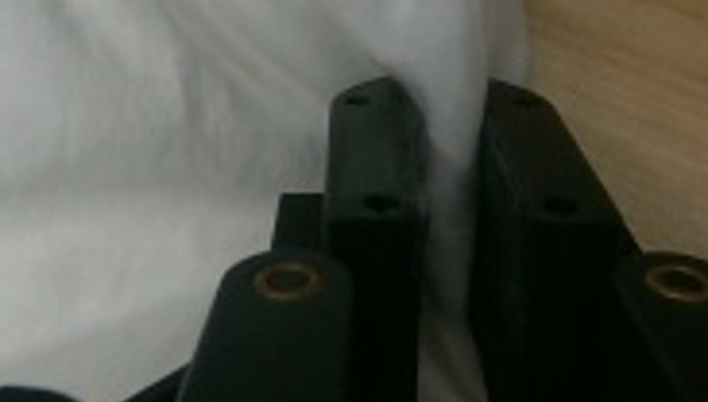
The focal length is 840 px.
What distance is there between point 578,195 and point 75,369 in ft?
0.188

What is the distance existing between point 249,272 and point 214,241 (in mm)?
28

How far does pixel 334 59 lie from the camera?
0.104 m

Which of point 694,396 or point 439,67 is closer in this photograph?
point 694,396

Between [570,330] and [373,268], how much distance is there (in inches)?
0.73

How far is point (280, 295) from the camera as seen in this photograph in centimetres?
6.9

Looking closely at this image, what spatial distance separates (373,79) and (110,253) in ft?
0.121

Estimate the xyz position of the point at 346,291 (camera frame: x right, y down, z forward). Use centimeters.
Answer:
(-0.1, 0.7, 6.9)

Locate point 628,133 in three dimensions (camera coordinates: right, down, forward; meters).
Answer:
(0.038, -0.009, 0.116)

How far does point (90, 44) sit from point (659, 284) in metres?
0.078

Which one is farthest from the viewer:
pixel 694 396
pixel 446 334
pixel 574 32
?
pixel 574 32

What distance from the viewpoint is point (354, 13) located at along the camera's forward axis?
0.103 meters

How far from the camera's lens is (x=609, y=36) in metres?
0.121

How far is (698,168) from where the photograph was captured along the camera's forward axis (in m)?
0.113

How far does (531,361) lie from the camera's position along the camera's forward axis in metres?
0.078

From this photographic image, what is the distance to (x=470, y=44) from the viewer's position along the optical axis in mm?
95

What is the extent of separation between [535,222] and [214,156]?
43 millimetres

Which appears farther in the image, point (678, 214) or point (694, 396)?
point (678, 214)

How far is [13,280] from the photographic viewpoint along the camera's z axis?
9.9cm

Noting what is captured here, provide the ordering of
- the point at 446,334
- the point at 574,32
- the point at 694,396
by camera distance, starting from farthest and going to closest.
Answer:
the point at 574,32 → the point at 446,334 → the point at 694,396

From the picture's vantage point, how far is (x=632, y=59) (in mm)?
119

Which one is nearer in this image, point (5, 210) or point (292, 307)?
point (292, 307)

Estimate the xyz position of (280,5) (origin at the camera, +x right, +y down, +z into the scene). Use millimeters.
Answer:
(-10, -26, 110)
